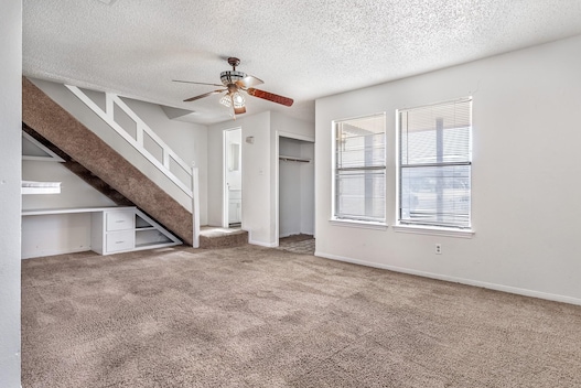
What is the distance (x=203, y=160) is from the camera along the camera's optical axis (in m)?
7.46

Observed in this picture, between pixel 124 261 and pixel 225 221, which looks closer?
pixel 124 261

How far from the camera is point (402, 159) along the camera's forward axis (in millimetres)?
4320

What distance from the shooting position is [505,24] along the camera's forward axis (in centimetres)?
277

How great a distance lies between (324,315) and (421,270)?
1.81 m

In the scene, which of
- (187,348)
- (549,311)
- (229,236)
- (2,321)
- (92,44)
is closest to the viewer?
(2,321)

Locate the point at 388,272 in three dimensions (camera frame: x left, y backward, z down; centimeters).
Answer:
(-127, -424, 101)

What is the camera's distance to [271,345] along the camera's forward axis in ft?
7.65

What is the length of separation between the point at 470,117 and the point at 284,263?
3.04m

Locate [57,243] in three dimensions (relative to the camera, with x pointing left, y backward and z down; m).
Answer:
(3.58, -5.38, 0.75)

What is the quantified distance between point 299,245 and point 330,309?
10.8 feet

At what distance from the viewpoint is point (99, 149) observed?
463cm

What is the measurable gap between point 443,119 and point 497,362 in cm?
276

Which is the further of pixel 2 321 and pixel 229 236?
pixel 229 236

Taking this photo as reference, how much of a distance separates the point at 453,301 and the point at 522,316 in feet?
1.83

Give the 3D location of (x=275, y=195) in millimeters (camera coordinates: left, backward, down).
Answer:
(269, -6125, 22)

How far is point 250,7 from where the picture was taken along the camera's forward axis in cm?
264

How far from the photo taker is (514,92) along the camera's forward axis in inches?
130

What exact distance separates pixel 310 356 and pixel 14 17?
249 cm

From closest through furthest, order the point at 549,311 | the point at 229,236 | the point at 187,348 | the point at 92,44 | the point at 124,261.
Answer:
the point at 187,348 < the point at 549,311 < the point at 92,44 < the point at 124,261 < the point at 229,236

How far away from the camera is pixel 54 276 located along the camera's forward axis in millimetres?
4128

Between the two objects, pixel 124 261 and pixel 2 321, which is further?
pixel 124 261

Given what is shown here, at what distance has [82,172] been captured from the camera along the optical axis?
5.35 m
